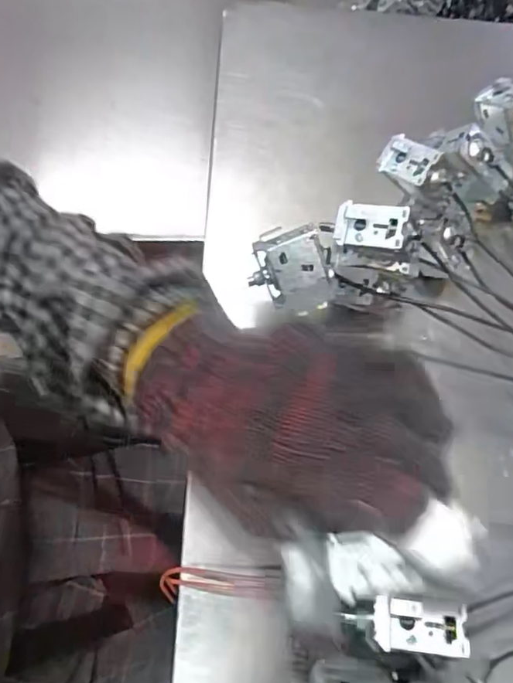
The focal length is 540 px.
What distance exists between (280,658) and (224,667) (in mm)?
31

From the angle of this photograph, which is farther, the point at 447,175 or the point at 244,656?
the point at 447,175

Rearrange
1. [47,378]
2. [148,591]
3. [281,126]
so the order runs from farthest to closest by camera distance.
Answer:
[148,591]
[281,126]
[47,378]

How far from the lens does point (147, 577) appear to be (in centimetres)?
50.9

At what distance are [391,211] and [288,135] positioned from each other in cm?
18.9

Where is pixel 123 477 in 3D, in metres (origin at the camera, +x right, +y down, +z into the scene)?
(-0.135, 0.137, 0.531)

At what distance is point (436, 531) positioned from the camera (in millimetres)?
194

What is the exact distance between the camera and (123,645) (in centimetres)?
48.3

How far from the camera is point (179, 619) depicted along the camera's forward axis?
28.9 centimetres

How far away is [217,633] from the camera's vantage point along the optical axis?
0.288 meters

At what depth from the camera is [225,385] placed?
21.6 centimetres

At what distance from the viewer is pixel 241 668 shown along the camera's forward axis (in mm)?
281

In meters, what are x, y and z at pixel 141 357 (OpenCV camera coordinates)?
(-0.051, 0.007, 0.234)

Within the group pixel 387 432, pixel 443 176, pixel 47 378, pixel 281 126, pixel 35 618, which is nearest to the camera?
pixel 387 432

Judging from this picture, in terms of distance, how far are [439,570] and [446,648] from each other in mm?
50

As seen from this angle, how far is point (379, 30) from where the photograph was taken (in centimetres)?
49.4

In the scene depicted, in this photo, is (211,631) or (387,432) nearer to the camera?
(387,432)

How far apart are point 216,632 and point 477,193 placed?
321 mm

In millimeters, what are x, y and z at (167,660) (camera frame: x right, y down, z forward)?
(-90, 324, 526)

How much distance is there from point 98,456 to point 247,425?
33.4 centimetres

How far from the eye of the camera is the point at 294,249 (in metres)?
0.310

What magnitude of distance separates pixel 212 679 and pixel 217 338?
0.187m

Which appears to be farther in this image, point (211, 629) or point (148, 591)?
point (148, 591)
